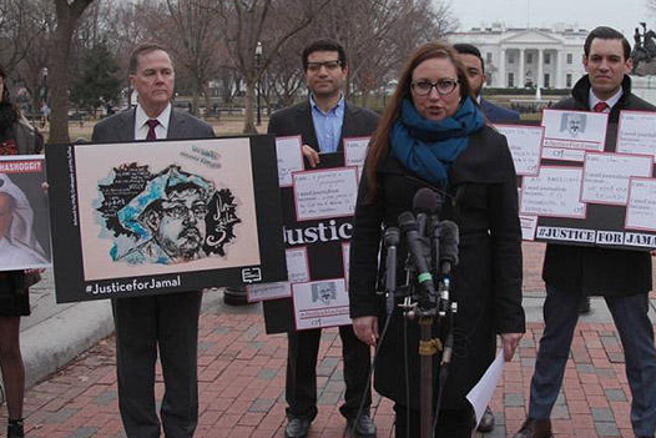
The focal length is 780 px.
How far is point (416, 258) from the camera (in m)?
2.46
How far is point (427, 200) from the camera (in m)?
2.60
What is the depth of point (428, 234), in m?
2.59
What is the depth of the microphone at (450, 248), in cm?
258.2
